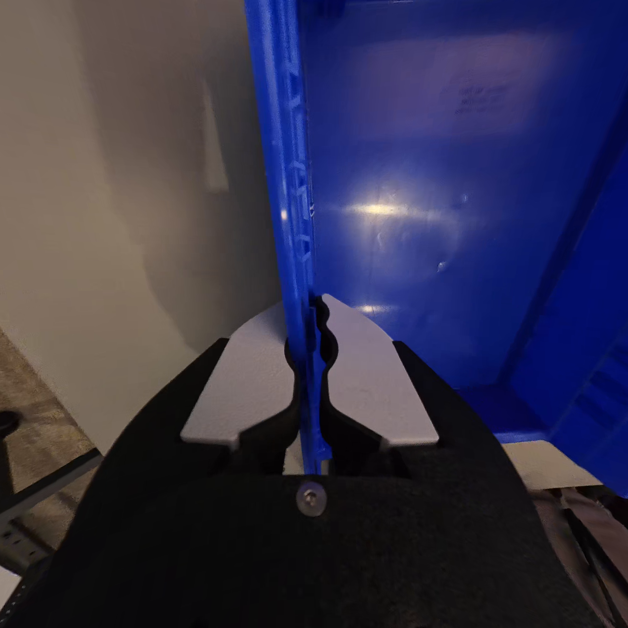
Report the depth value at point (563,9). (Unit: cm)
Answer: about 12.7 cm
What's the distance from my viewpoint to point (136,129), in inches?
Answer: about 5.4 in
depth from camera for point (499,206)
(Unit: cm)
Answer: about 17.3 cm
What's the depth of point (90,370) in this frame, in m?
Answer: about 0.221 m
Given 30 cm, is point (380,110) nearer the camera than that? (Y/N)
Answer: Y
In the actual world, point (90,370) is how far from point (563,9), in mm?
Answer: about 376 mm
